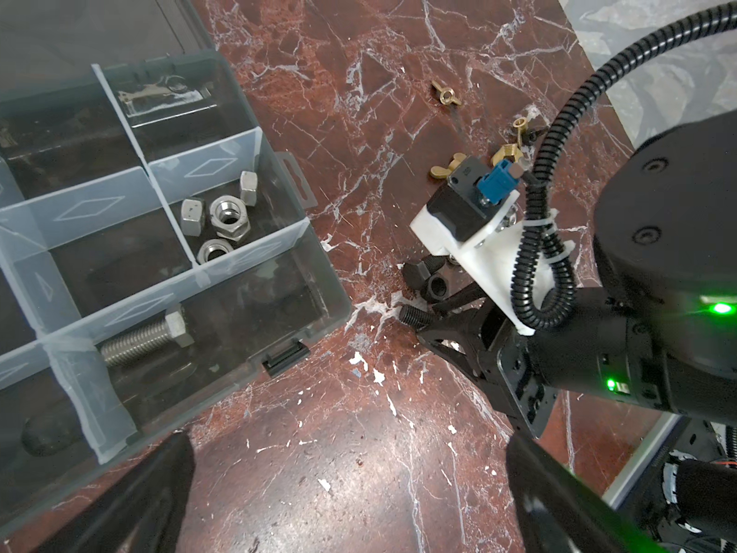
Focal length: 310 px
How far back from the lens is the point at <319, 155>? The camera is 0.279 m from the point at <319, 155>.
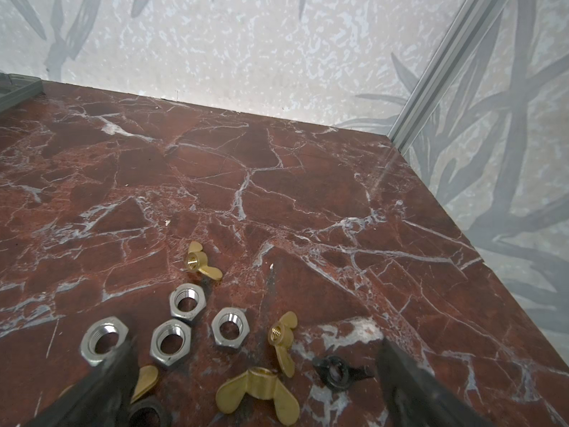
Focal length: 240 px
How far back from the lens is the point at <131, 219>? The camera is 0.204 m from the point at <131, 219>.
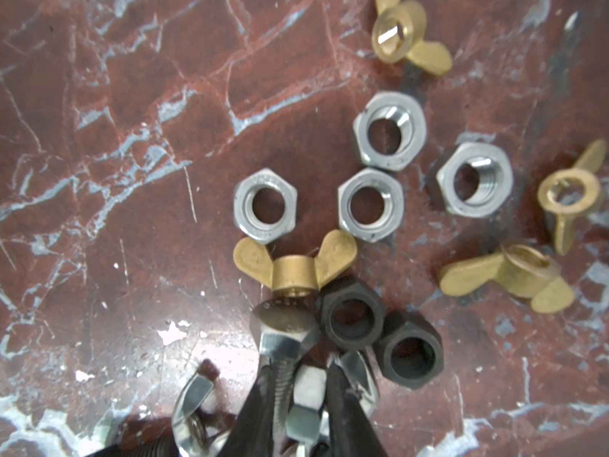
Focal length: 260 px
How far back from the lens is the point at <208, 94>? The camera is 0.103 m from the point at <208, 94>.
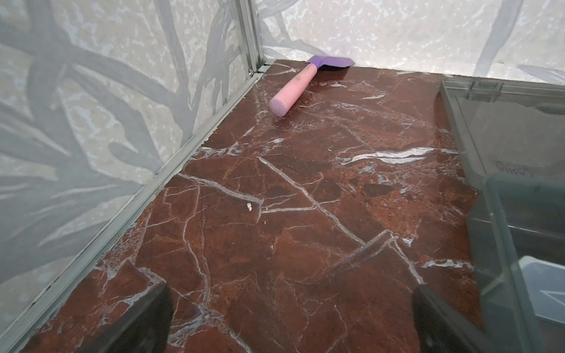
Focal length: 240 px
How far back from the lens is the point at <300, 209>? The camera is 0.219 m from the point at <300, 209>.
